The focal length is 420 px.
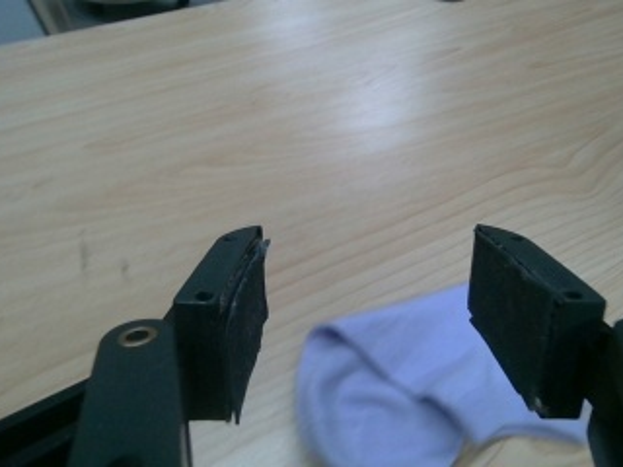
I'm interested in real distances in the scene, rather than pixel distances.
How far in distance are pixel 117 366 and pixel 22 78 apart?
0.398 m

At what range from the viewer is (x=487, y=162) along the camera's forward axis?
0.941ft

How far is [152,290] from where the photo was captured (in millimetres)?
230

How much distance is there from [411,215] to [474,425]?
0.123 meters

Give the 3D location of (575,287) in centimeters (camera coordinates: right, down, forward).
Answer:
(4.5, 0.9, 7.1)

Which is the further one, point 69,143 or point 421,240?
point 69,143

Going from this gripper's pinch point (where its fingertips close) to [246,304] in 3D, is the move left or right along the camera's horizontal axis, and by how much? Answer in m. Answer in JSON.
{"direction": "left", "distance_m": 0.026}

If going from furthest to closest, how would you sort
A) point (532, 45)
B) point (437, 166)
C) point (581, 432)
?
point (532, 45)
point (437, 166)
point (581, 432)

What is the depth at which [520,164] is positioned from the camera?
285 mm

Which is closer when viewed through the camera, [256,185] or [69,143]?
[256,185]

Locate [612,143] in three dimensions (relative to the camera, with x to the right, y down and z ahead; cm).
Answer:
(21.8, -6.6, 29.6)

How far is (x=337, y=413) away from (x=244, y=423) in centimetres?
4.2

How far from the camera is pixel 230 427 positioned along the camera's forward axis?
0.610 feet

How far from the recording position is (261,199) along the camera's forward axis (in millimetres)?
270

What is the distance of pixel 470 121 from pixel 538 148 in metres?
0.052

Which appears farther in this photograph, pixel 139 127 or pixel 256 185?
pixel 139 127

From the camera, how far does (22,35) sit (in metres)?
1.105

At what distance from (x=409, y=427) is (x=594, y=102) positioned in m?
0.301

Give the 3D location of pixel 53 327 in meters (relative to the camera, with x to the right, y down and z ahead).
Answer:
(-0.131, 0.048, 0.218)

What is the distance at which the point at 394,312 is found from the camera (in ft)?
0.666

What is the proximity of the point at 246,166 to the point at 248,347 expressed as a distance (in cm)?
21.6

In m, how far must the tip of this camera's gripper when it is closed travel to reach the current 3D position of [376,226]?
0.143

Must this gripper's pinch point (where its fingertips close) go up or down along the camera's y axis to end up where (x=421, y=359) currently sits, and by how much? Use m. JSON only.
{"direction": "down", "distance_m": 0.050}

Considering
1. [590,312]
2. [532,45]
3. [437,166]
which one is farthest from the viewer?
[532,45]

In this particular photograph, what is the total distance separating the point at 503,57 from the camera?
1.212 feet

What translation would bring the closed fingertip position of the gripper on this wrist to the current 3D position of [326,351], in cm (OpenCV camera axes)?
(-0.7, 4.6, 7.9)

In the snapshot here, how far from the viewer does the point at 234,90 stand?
1.132 feet
